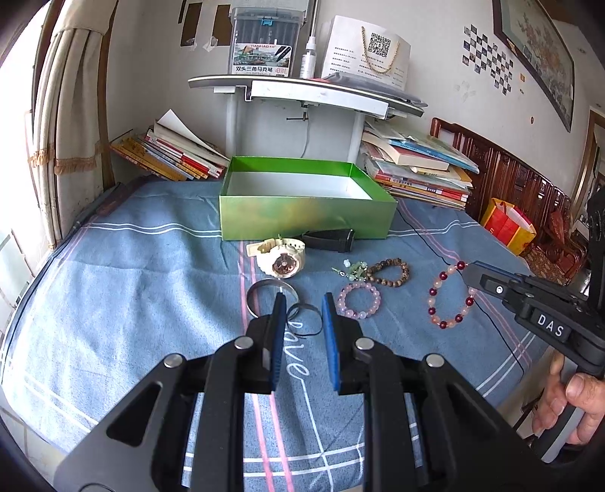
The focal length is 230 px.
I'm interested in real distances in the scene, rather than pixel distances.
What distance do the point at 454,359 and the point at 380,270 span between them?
0.542 ft

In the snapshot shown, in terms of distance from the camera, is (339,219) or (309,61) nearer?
(339,219)

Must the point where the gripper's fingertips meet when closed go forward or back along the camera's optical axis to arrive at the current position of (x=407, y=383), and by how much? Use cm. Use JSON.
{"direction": "back", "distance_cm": 6.9}

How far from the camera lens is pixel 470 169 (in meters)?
0.48

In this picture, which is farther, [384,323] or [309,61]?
[309,61]

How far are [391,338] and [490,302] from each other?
0.22 meters

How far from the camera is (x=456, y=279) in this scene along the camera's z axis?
311 mm

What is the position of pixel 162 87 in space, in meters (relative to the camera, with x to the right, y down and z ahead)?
(-0.385, -0.420, 0.452)

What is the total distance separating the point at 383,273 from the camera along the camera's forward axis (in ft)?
1.03

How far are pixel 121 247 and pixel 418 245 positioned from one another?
50.3cm

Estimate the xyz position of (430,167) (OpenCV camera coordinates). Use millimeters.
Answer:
(308, -174, 482)

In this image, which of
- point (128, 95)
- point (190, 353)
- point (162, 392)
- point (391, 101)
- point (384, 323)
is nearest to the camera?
point (162, 392)

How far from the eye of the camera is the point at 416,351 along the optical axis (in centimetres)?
21.1

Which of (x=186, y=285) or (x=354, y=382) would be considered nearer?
(x=354, y=382)

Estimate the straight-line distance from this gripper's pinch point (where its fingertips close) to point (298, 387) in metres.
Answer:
0.10

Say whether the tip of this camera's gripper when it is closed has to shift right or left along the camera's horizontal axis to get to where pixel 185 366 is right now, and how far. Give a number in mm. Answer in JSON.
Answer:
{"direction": "left", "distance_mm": 39}

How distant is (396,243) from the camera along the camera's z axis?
1.263 feet

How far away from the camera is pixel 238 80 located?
0.984ft

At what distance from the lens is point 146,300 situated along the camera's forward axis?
0.718ft

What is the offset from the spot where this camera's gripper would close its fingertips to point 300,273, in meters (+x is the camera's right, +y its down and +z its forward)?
(-0.002, 0.008, 0.165)

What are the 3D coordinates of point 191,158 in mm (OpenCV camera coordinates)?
(-253, -187, 465)

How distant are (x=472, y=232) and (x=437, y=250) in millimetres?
190

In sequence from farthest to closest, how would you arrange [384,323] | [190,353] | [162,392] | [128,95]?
[128,95], [384,323], [190,353], [162,392]

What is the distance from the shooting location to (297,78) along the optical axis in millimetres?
317

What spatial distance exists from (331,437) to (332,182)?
0.47m

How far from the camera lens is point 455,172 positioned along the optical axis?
52.5 centimetres

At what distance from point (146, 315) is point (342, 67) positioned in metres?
0.61
